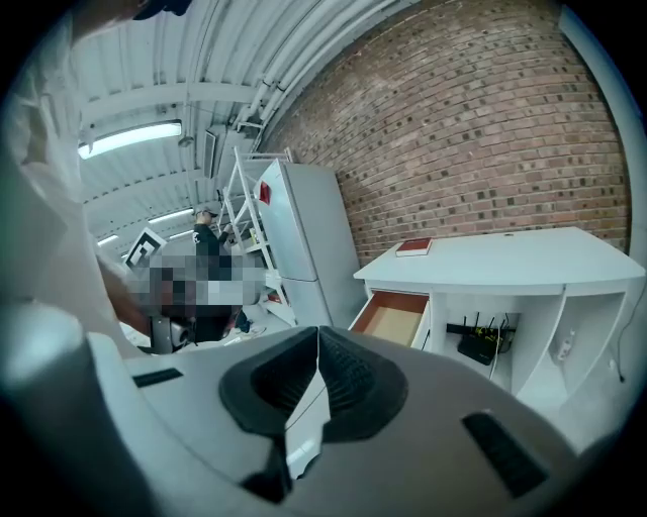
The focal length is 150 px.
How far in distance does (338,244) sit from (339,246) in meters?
0.018

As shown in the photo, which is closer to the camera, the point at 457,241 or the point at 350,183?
the point at 457,241

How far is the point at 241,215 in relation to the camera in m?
1.593

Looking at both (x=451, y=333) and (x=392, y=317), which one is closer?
(x=392, y=317)

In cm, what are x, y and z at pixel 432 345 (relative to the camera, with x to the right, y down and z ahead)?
(53.3, 44.1, 58.2)

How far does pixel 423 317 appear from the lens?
0.513 metres

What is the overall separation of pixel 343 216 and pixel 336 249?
307mm

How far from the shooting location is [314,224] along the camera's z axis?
105.8cm

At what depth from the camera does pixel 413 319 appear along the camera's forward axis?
61.9 centimetres

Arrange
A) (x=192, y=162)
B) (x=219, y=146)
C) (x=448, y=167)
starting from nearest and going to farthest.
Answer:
(x=448, y=167)
(x=219, y=146)
(x=192, y=162)

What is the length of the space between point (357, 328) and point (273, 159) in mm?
1828

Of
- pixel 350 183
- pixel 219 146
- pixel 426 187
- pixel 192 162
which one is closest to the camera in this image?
pixel 426 187

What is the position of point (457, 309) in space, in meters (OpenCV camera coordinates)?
(0.917, 0.370, 0.805)

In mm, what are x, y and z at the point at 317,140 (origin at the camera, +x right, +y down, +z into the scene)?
(-38, -1130, 1312)

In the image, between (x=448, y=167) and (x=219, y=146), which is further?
(x=219, y=146)

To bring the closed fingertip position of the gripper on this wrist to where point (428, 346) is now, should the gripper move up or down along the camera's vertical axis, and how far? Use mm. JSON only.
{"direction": "down", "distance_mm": 380}

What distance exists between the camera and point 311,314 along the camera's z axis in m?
1.196

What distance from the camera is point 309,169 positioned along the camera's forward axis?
3.478ft

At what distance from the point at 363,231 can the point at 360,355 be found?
1.314 m

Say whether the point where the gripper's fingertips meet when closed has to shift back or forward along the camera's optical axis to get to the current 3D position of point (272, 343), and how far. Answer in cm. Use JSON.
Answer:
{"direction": "back", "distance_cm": 3.2}

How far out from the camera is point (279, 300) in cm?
188.7

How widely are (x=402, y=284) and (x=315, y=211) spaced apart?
747mm

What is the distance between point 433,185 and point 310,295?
3.685 ft

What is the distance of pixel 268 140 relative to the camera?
190.0cm

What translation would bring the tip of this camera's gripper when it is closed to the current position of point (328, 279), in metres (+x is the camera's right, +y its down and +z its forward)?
(0.052, 0.125, 1.000)

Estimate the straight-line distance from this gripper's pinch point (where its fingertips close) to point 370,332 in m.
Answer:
0.707

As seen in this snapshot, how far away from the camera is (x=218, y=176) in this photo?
246.9 centimetres
